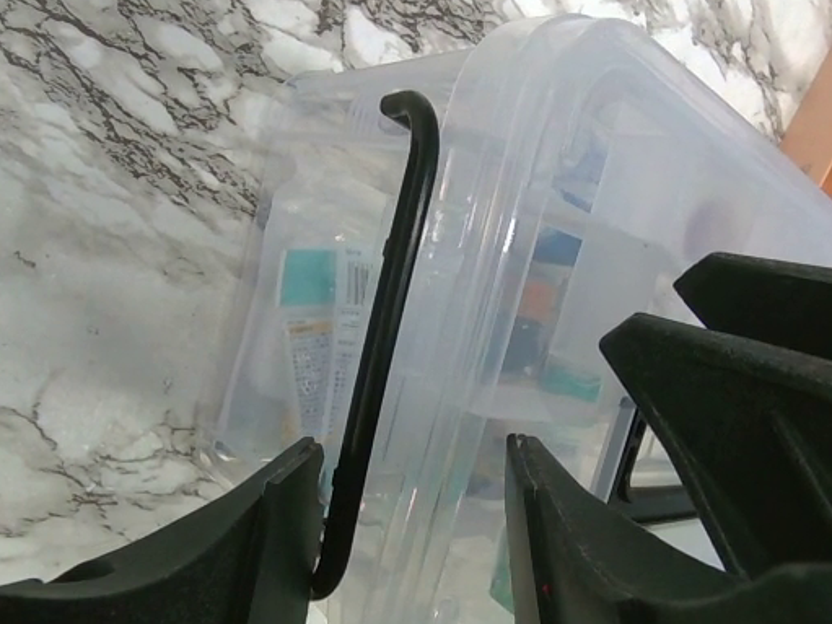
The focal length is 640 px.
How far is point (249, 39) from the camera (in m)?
0.211
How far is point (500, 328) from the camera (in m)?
0.135
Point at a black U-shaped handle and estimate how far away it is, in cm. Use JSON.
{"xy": [411, 109], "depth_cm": 12.7}
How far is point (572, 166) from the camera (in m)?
0.135
